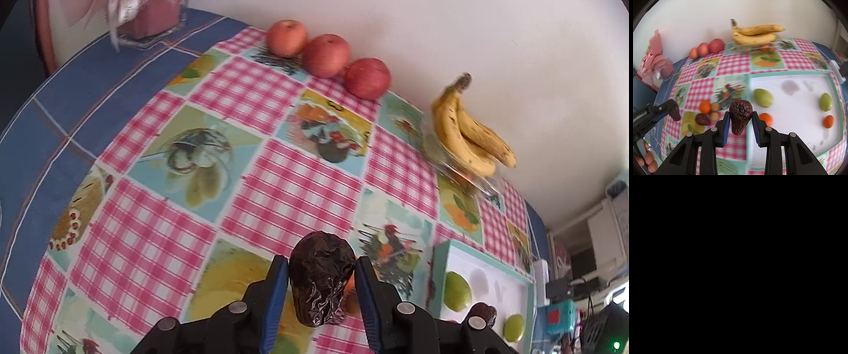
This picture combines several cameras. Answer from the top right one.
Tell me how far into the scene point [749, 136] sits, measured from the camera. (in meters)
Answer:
0.149 meters
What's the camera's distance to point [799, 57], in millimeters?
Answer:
236 millimeters
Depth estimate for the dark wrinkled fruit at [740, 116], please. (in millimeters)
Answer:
106 millimeters
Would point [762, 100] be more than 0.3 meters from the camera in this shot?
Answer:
No
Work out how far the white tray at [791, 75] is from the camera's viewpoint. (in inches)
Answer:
7.8 inches
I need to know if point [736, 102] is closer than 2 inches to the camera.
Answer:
No
